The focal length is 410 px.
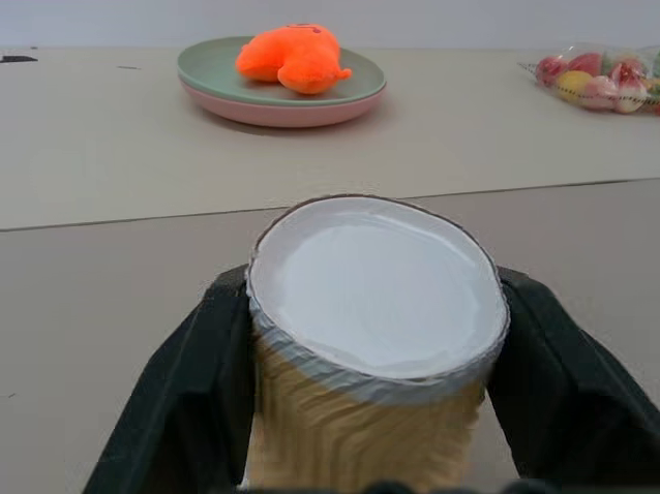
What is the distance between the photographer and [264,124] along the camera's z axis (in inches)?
13.16

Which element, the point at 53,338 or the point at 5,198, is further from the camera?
the point at 5,198

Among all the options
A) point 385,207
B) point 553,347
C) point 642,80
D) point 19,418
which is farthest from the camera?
point 642,80

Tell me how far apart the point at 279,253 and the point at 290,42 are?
1.133ft

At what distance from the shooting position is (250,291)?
0.075m

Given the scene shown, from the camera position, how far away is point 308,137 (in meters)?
0.337

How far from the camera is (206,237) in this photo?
8.93 inches

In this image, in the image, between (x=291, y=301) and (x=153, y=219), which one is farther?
(x=153, y=219)

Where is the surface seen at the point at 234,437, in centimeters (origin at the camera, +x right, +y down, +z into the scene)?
(-1.5, 3.0, 6.4)

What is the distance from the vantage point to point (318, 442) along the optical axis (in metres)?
0.072

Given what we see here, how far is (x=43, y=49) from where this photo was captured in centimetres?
51.2

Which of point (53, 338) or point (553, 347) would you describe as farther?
point (53, 338)

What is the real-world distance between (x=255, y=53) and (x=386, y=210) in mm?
332

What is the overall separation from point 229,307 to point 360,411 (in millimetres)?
30

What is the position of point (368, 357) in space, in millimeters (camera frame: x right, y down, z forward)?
(6, 18, 65)

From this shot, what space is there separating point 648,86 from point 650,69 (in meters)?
0.048

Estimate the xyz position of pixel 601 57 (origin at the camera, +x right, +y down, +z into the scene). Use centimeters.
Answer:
(32.3, -22.6, 47.9)

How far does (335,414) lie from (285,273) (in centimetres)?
2.8

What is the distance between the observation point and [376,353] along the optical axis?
0.066 meters

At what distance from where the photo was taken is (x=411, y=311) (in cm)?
7.5

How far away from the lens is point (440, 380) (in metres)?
0.064

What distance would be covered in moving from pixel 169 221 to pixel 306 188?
3.57 inches

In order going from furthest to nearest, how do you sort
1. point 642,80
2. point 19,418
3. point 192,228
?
point 642,80 > point 192,228 > point 19,418
